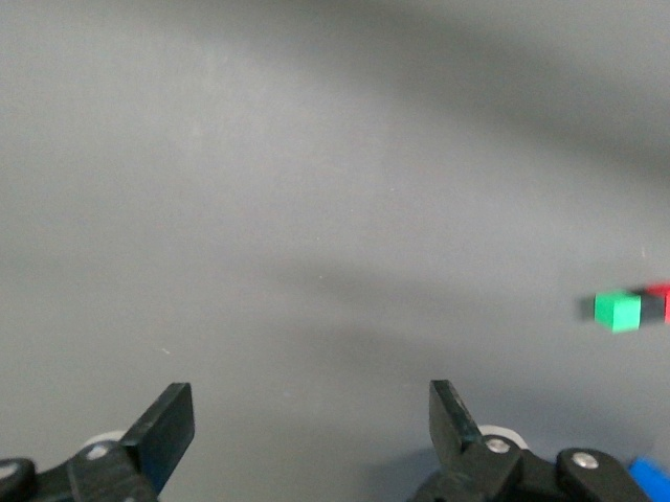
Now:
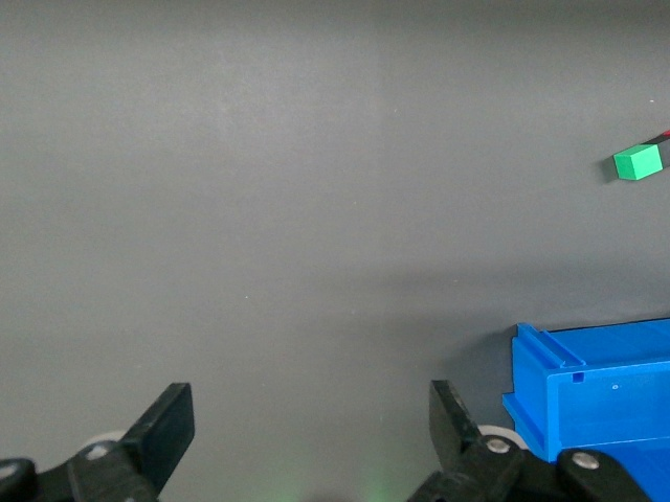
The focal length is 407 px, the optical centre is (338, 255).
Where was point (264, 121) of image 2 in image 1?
[241, 159]
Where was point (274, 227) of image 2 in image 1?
[221, 280]
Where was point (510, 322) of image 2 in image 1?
hidden
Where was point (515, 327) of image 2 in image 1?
hidden
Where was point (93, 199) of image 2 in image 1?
[0, 189]
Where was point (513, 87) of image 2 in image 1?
[519, 199]
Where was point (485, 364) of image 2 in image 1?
[414, 478]
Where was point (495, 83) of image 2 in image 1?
[502, 190]
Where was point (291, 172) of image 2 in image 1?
[257, 223]
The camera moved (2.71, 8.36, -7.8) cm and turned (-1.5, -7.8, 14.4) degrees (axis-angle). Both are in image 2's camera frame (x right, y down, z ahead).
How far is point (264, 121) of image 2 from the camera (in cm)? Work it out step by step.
In image 1: (241, 159)
Lens distortion: small
With the camera's turn undone = (241, 159) rotated by (1.5, 7.8, -14.4) degrees = (276, 170)
Disparity in y = 170 - 121 = 49 px
Pixels from centre = 170 - 255 = -85 px
Depth = (focal length × move down - pixels from centre × move ahead) / disparity = (407 × 8.36 - (-85) × (-7.8)) / 49 = (3402.52 - 663) / 49 = 2739.52 / 49 = 55.9 cm
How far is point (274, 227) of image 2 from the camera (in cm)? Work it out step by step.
In image 1: (221, 280)
Lens distortion: small
With the camera's turn undone = (221, 280) rotated by (1.5, 7.8, -14.4) degrees = (287, 290)
Disparity in y = 290 - 227 = 63 px
Pixels from centre = 290 - 255 = 35 px
Depth = (focal length × move down - pixels from centre × move ahead) / disparity = (407 × 8.36 - 35 × (-7.8)) / 63 = (3402.52 - (-273)) / 63 = 3675.52 / 63 = 58.3 cm
